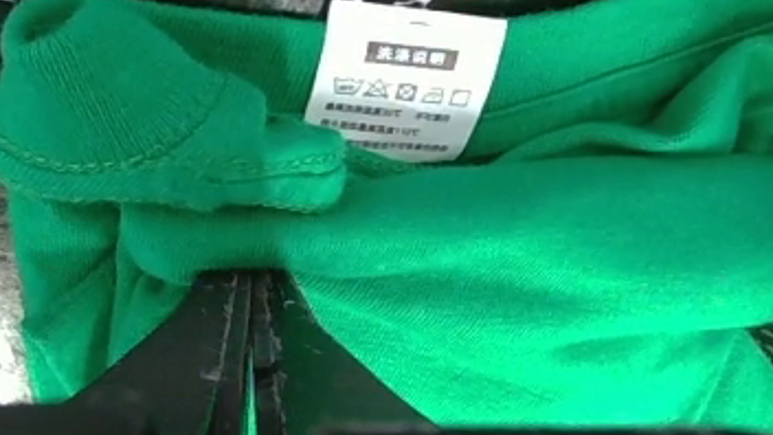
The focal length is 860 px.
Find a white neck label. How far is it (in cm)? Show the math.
Position in the image: (405, 75)
Edge pixels: (386, 157), (420, 9)
Span in pixels = √((420 − 386)² + (157 − 9)²) = 152 px
Actual span ≈ 2.6 cm
Depth = focal length × actual span ÷ span in pixels = 860 × 2.6 ÷ 152 = 14.7 cm
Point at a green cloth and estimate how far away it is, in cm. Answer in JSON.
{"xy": [708, 152], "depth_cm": 15.5}
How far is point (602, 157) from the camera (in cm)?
15.3
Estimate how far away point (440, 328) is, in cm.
14.2
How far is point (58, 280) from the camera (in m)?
0.142
